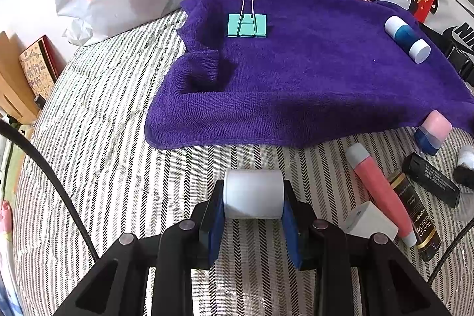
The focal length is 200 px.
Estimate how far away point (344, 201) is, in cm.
12.0
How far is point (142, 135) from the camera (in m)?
0.14
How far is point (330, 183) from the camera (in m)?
0.13
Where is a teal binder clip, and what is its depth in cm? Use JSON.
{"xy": [241, 25], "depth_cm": 19.5}
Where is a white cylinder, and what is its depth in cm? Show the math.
Pixel: (252, 193)
Edges: (223, 193), (284, 194)
Span in the image = √((284 − 223)² + (194 − 193)²) = 61 px
True span ≈ 3.1 cm
Distance from the camera = focal length × true span / span in the image = 200 × 3.1 / 61 = 10.2 cm
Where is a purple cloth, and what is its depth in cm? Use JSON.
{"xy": [328, 74], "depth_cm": 17.4}
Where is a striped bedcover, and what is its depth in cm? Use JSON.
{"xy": [124, 185], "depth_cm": 12.3}
